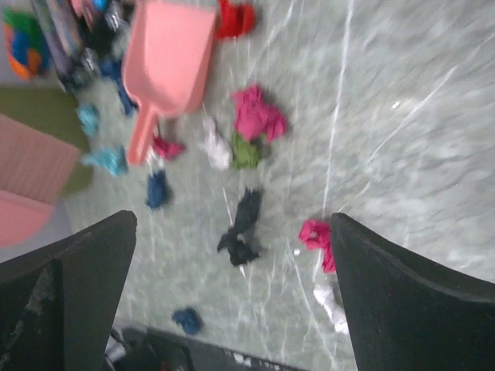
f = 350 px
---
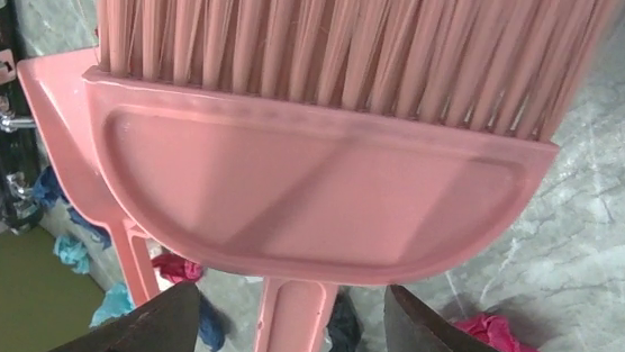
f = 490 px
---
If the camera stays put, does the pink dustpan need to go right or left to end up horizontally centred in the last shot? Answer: right
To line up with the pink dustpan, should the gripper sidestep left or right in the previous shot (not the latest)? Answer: left
